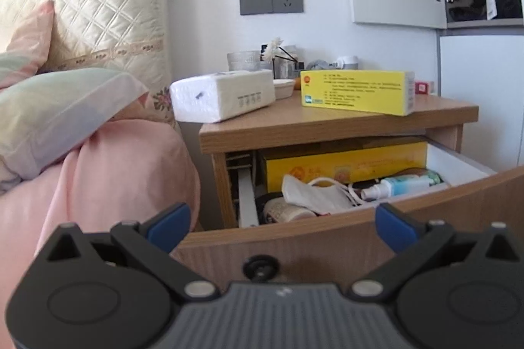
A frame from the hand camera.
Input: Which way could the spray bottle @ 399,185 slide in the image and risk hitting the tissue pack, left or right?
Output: left
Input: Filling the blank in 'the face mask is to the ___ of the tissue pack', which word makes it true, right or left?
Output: right
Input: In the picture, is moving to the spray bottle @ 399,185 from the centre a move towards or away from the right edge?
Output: towards
